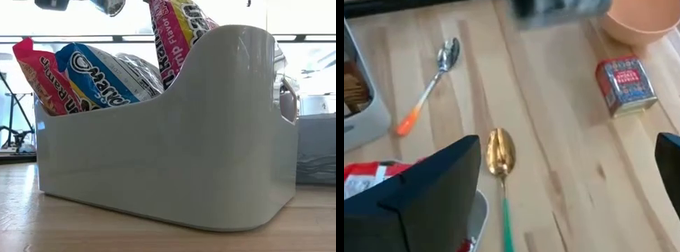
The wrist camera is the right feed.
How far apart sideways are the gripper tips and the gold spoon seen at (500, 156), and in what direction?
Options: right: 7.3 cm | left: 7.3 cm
left: 7.3 cm

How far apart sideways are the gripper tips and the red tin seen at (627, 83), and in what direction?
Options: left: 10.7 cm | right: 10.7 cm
right: 10.7 cm

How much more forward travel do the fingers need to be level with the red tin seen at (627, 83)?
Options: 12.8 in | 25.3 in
12.8 in

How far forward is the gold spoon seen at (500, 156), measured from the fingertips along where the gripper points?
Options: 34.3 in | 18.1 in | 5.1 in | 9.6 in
9.6 in

